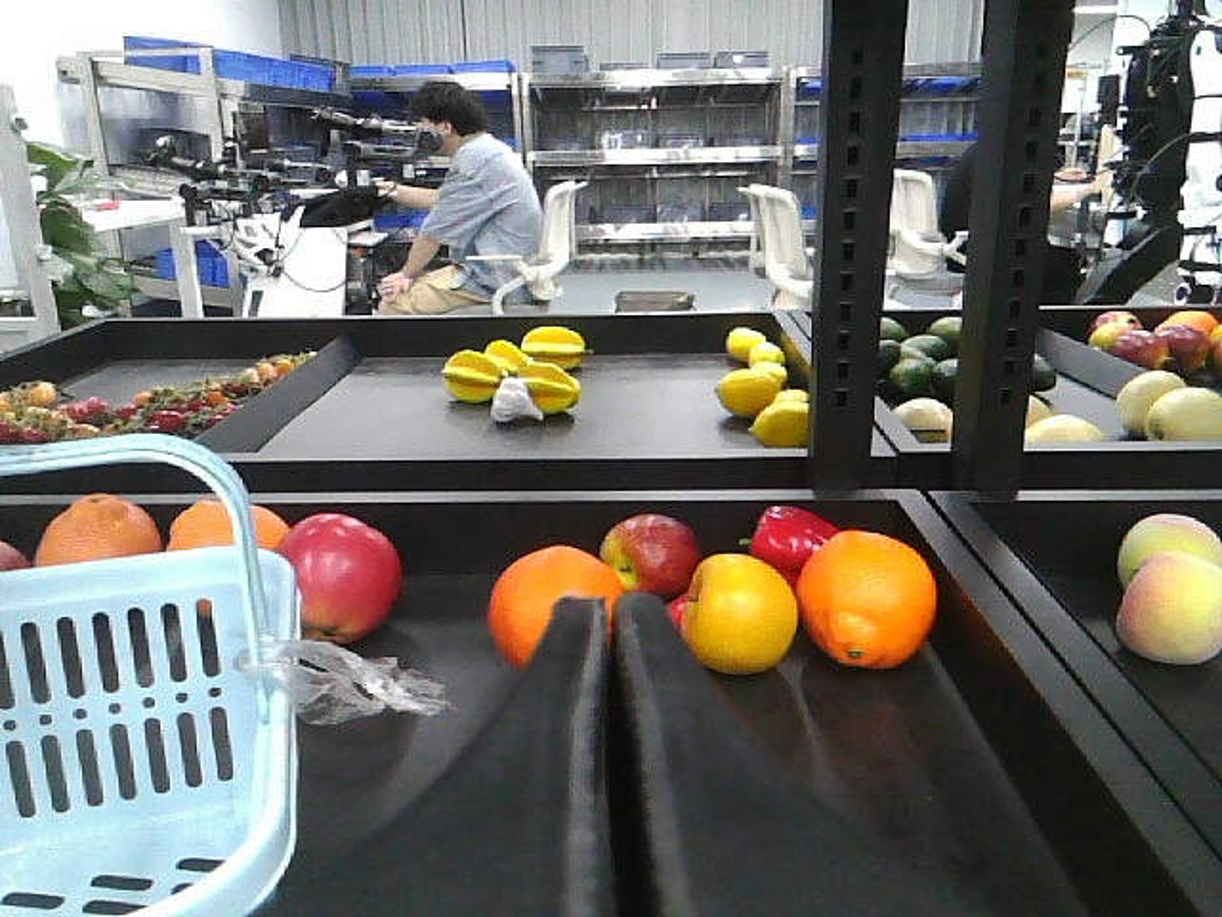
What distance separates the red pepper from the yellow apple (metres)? 0.126 m
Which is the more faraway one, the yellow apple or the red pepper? the red pepper
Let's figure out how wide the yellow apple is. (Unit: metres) 0.078 m
